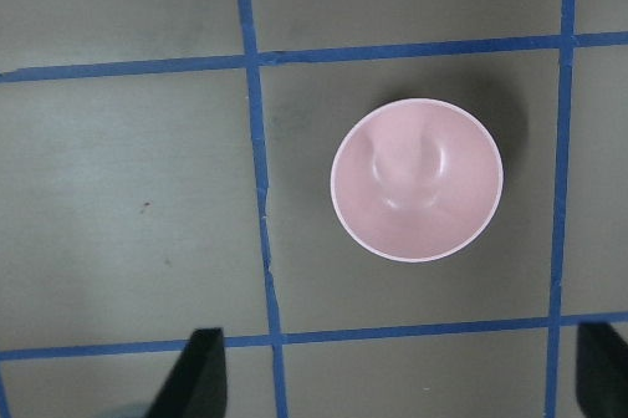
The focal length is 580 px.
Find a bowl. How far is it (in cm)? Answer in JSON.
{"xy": [415, 181], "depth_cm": 44.8}
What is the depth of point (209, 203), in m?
0.45
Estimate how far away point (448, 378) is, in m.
0.50
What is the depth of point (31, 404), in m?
0.50
